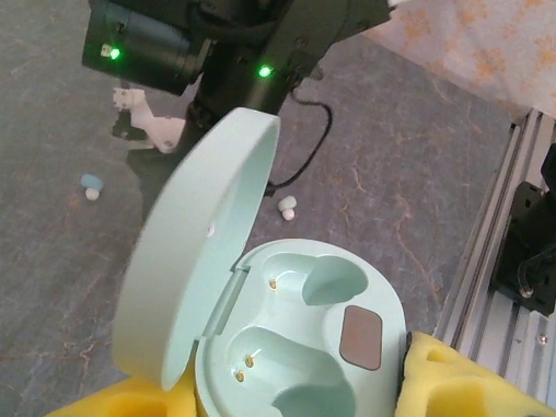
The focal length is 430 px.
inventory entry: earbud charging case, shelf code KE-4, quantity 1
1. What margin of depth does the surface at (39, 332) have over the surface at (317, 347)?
10.1 inches
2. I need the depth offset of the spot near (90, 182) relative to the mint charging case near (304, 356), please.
13.3 inches
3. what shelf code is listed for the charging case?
the shelf code listed is KE-4.
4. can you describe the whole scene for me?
a pale mint case with two empty hollows sits near yellow gripper fingers, and two small earbuds lie on a grey surface beyond it. a black robot arm with green lights is at the top, with patterned material at the upper right and a metal rail down the right side.
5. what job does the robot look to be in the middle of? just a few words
putting earbuds in their case
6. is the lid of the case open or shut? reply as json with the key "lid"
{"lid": "open"}
